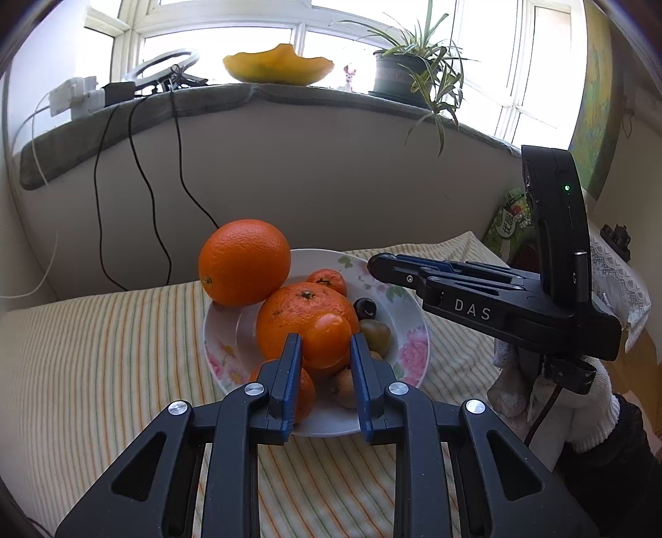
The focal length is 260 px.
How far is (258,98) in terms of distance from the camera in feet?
0.91

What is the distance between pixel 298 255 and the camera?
0.817 ft

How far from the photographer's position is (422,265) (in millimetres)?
163

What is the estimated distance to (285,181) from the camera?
0.38 m

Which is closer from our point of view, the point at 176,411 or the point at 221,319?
the point at 176,411

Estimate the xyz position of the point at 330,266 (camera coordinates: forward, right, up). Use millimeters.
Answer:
(251, 4, 9)

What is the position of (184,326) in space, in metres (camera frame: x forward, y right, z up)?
(0.201, -0.128, -0.046)

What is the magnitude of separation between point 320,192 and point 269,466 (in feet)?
1.28

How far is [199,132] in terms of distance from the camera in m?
0.27

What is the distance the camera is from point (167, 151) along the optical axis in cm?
26.2

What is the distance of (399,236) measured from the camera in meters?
0.56

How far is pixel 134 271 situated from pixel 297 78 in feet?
1.32

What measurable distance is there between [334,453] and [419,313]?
0.432 ft

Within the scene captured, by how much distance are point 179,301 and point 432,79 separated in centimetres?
43.7

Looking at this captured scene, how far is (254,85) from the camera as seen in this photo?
26.3 cm

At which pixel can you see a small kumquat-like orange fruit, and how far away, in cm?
(327, 340), 10.7 cm

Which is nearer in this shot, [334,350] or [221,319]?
[334,350]

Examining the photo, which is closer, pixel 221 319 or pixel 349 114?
pixel 221 319
